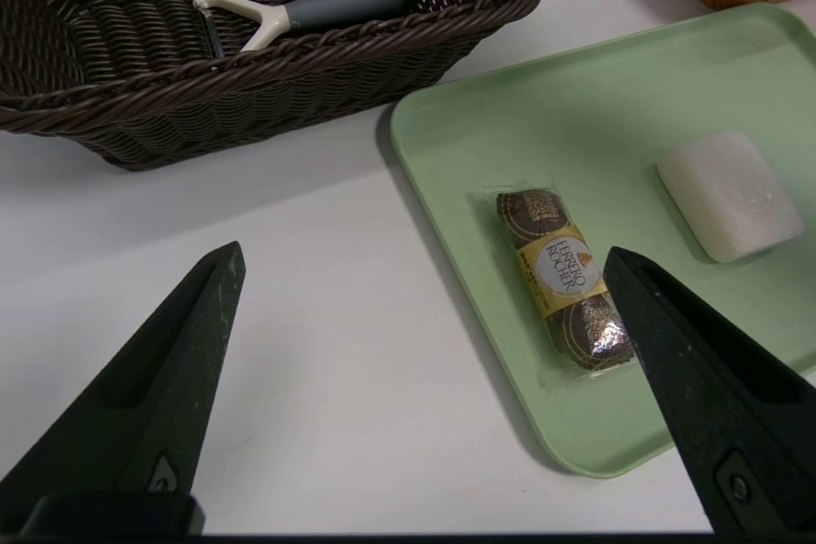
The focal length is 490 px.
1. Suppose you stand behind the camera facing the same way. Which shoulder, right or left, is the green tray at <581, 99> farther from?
left
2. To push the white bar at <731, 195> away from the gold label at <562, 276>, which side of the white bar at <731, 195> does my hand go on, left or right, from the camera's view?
left
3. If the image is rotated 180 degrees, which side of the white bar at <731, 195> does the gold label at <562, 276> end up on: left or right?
right
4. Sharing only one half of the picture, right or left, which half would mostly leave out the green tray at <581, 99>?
left
